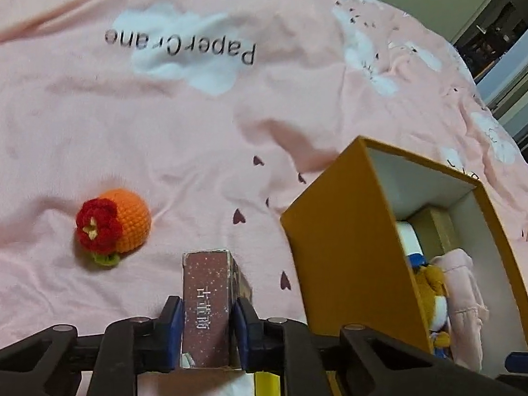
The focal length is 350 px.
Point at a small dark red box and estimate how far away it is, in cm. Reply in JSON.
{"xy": [206, 308], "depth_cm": 13.2}
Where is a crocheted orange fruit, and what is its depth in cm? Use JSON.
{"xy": [113, 222], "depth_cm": 19.6}
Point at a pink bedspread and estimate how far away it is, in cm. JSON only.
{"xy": [21, 118], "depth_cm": 22.0}
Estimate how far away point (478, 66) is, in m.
2.83
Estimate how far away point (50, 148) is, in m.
0.22
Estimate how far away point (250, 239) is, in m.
0.26
